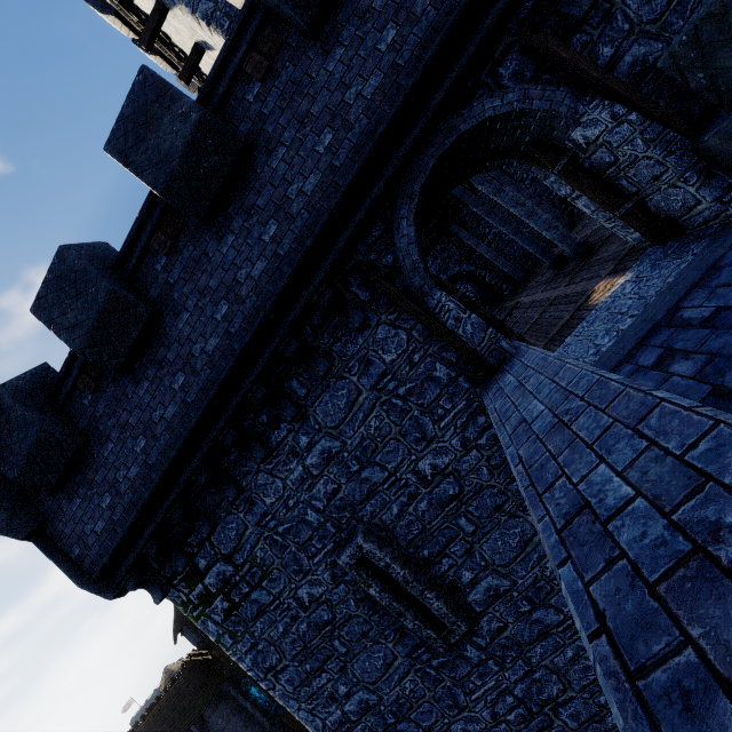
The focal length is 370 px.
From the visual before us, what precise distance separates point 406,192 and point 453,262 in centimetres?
1816

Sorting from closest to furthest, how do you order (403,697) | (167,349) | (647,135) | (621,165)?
(647,135), (621,165), (167,349), (403,697)

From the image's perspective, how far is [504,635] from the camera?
6.13 m

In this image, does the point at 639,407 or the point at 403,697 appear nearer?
the point at 639,407

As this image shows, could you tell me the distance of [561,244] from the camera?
36.6ft

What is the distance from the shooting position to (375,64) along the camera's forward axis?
498 centimetres

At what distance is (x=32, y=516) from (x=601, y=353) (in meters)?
10.8

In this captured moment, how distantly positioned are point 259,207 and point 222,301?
1577mm

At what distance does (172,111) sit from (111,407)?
5.01 m

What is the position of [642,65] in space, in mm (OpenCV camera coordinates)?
(3570, -3880, 4730)

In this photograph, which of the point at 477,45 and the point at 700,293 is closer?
the point at 700,293

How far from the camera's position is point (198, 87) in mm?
20797

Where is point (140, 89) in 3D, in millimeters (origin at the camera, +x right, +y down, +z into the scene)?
(-3221, -3939, 5219)

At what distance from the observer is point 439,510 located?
609 centimetres

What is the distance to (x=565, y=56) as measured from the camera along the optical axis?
186 inches

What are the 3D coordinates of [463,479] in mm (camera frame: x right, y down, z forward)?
(1586, 1846, 5938)

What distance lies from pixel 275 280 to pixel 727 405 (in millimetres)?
5356

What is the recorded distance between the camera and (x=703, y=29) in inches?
141

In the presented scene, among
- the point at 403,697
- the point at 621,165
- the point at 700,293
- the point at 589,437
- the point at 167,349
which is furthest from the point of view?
the point at 403,697

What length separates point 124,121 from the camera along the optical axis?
210 inches

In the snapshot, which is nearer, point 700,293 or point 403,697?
point 700,293

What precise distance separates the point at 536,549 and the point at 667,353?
3.60 m

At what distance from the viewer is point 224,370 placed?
604 cm
